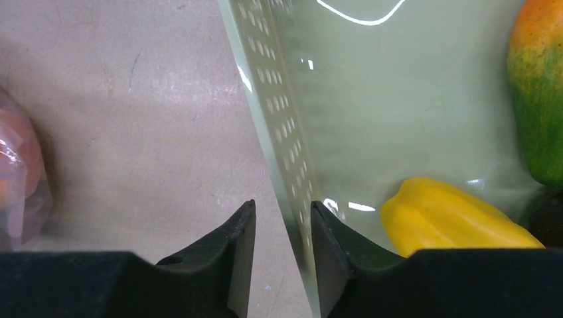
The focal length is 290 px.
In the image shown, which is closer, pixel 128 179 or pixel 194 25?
pixel 194 25

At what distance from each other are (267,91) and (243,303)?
94 mm

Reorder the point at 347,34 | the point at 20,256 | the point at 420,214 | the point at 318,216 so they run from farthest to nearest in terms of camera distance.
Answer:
the point at 347,34 > the point at 420,214 > the point at 318,216 > the point at 20,256

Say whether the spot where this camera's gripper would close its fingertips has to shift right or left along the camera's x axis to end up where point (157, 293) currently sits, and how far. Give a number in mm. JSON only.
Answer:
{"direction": "left", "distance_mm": 18}

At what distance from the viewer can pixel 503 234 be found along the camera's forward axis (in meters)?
0.146

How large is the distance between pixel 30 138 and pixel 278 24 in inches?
7.83

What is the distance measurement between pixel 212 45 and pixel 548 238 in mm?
244

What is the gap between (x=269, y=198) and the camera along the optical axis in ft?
0.742

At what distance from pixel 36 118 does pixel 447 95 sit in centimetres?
31.6

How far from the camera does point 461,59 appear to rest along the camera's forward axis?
183 millimetres

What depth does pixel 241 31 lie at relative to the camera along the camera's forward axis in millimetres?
122

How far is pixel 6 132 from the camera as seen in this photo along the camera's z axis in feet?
0.629

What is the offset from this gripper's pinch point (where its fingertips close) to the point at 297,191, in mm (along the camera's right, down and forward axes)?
(7, -12, 1)

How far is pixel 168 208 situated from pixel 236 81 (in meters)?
0.119

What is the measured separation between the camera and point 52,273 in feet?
0.106

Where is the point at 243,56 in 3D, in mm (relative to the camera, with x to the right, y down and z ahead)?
(-18, -44, 120)

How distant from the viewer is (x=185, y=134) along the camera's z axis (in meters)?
0.222

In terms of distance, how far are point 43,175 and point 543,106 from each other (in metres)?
0.332

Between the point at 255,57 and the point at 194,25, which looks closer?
the point at 255,57

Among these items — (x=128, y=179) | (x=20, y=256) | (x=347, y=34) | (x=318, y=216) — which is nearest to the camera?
(x=20, y=256)

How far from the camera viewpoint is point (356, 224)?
219 mm

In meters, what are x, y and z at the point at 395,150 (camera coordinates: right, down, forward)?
(0.076, -0.009, 0.202)

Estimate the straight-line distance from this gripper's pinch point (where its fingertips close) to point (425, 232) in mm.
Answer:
81

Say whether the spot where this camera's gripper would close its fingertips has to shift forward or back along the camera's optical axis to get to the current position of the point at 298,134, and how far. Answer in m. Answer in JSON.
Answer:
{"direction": "forward", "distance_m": 0.047}

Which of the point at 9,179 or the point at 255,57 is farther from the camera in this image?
the point at 9,179

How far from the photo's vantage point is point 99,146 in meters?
0.234

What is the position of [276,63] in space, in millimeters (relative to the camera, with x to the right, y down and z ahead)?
(-6, -61, 175)
